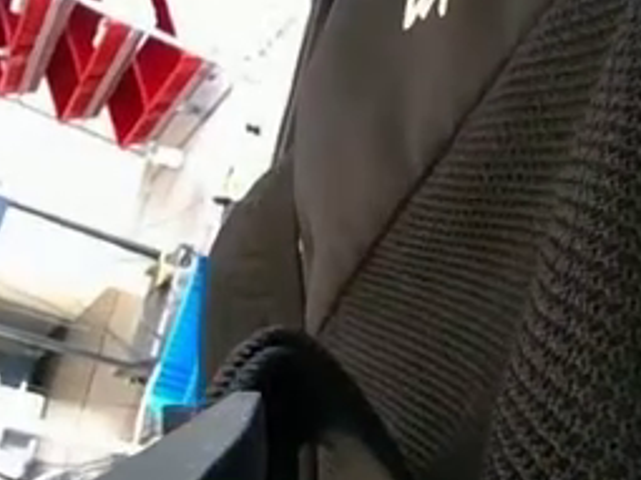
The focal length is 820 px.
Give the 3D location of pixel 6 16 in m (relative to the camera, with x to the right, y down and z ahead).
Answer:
(-1.269, -0.903, 3.442)

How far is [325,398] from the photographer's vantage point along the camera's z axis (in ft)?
0.362

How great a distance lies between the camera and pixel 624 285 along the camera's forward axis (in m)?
0.092

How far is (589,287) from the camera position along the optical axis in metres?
0.095

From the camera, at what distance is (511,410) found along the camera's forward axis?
95 mm

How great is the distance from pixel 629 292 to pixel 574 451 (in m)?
0.019

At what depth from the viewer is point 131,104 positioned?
3731 mm

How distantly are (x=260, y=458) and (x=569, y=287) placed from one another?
4.2 centimetres

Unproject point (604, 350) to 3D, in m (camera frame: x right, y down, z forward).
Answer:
(0.032, 0.013, 0.090)

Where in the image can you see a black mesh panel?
(566, 413)

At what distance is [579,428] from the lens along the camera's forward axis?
88 millimetres

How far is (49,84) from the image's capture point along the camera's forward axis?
377.9 centimetres

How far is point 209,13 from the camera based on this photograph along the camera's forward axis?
3.359 meters
